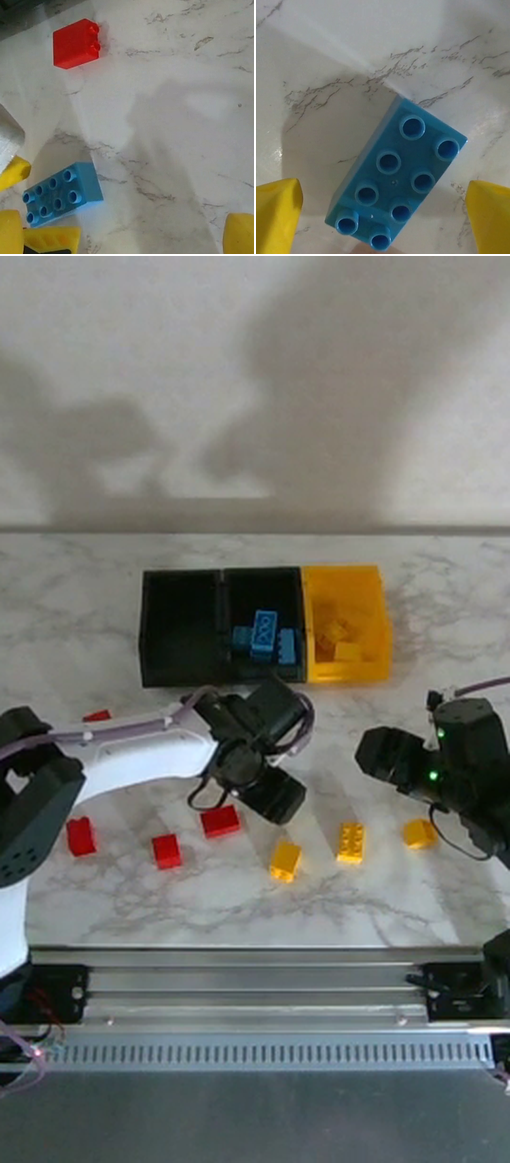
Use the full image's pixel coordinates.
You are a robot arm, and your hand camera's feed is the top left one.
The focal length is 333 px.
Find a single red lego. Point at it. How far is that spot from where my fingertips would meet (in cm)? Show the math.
Where the fingertips would meet: at (123, 228), depth ≈ 9.3 cm
Single red lego: at (76, 44), depth ≈ 27.3 cm
Ahead = object depth - fingertip depth = 27.3 - 9.3 = 18.0 cm
Right of the fingertips ≈ -3.7 cm
Down from the fingertips ≈ -8.2 cm
Distance = √(ahead² + right² + down²) = √(18.0² + (-3.7)² + (-8.2)²) = 20.1 cm
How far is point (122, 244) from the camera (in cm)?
23.4
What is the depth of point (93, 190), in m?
0.246
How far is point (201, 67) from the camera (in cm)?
22.3
